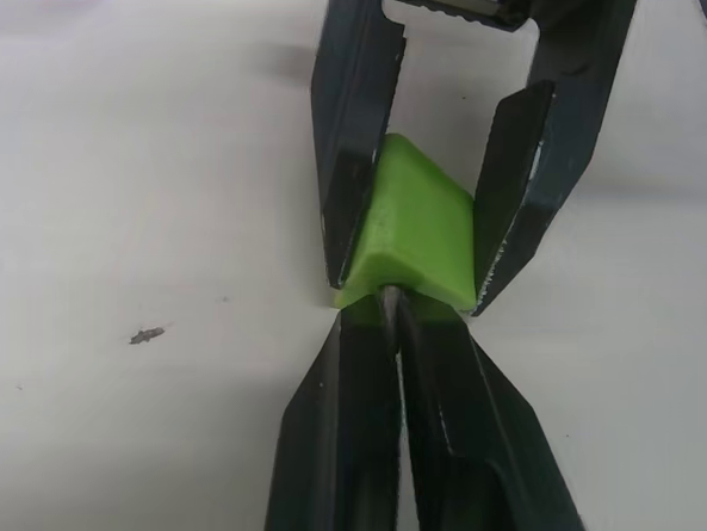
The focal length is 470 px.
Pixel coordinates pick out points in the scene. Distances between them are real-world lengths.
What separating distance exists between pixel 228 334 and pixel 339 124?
0.163 ft

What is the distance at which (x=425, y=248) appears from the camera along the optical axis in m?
0.092

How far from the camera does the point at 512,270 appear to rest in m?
0.095

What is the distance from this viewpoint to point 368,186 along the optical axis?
9.2 cm

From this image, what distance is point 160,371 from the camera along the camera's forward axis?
0.097 metres

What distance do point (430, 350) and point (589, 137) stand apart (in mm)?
54

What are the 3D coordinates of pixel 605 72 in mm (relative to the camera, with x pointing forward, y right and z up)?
(90, 49, 37)

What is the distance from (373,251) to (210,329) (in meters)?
0.041

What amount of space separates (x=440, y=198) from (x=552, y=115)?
2.7 cm

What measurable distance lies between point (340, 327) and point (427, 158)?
48 mm

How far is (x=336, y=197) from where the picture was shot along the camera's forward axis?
90 mm

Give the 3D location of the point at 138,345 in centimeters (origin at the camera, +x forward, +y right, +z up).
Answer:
(9.9, -4.6, -1.7)

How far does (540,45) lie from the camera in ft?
0.347

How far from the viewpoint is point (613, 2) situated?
0.295 feet

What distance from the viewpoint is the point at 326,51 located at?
0.094 meters

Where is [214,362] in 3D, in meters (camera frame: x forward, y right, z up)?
(0.098, -0.029, -0.020)

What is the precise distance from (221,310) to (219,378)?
0.59 inches

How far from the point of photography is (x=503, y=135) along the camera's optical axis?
104mm
